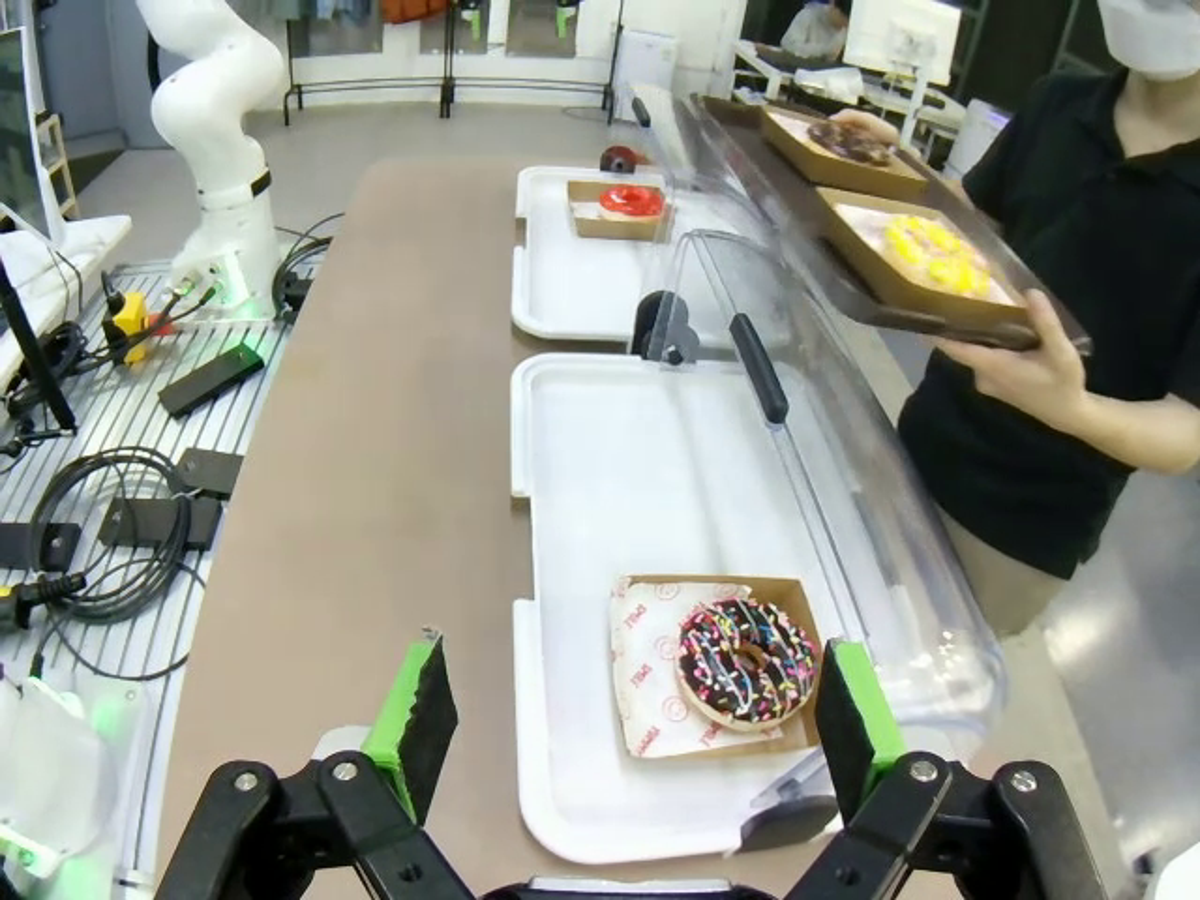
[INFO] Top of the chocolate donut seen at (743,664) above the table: 4 centimetres
